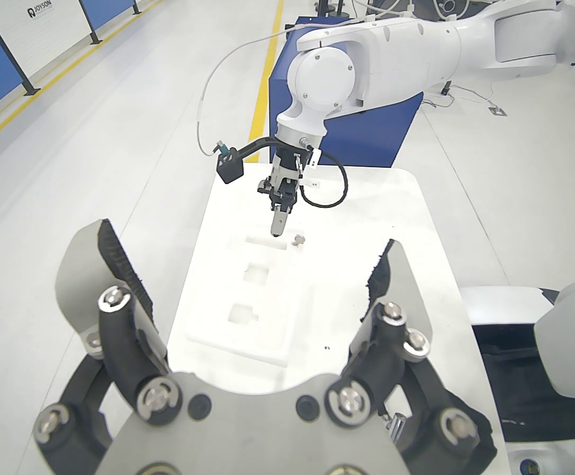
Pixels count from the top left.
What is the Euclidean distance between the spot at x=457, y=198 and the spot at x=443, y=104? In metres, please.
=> 1.12 meters
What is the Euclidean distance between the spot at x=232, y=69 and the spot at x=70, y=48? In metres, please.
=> 2.29 meters
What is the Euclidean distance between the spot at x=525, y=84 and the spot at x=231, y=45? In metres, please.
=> 3.18 meters
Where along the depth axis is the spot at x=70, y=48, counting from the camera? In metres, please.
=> 2.65 meters
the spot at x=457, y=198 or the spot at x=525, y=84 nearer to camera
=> The spot at x=457, y=198
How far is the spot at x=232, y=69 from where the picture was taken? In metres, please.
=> 2.47 meters
